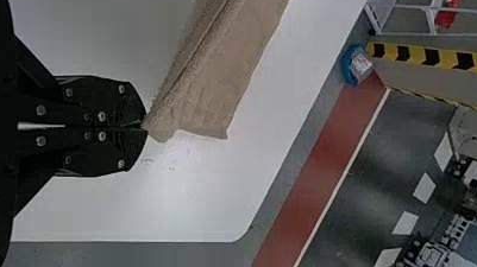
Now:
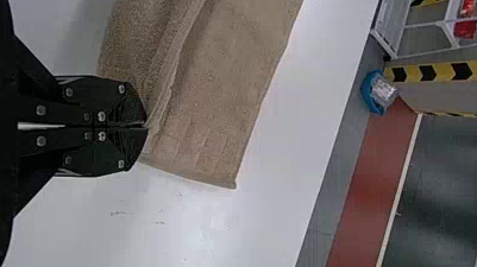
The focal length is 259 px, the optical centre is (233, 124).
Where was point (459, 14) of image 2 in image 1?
[444, 2]
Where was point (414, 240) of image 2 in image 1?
[357, 195]
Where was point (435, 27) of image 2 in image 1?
[420, 11]
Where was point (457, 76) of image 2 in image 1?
[426, 61]
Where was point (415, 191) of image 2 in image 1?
[368, 155]
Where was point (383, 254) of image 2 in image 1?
[330, 204]
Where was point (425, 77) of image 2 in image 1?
[400, 57]
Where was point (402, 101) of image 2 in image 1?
[376, 76]
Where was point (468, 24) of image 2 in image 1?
[448, 14]
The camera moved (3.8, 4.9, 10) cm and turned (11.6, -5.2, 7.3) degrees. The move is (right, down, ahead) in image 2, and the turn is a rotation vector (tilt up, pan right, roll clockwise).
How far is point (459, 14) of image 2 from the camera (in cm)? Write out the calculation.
Match in image 1: (444, 2)
Lens distortion: small
Corrected for the turn = (444, 2) rotated by (-11.6, 5.2, -7.3) degrees = (452, 28)
Disparity in y = 28 - 14 = 14 px
Pixels from centre = 28 - 124 = -96 px
Depth = (focal length * move down - pixels from centre * move ahead) / disparity = (259 * 4.9 - (-96) * 10) / 14 = (1269.1 - (-960)) / 14 = 2229.1 / 14 = 159.2 cm
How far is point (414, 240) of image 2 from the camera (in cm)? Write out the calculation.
Match in image 1: (357, 195)
Lens distortion: small
Corrected for the turn = (357, 195) rotated by (-11.6, 5.2, -7.3) degrees = (411, 240)
Disparity in x = 411 - 414 = -3 px, too small to triangulate
Estimated depth ≈ 284.6 cm
